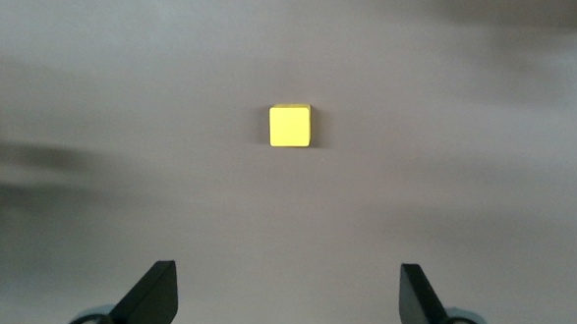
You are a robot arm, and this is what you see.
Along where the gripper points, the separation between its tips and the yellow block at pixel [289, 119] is 326 mm.
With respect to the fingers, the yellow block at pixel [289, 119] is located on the left.
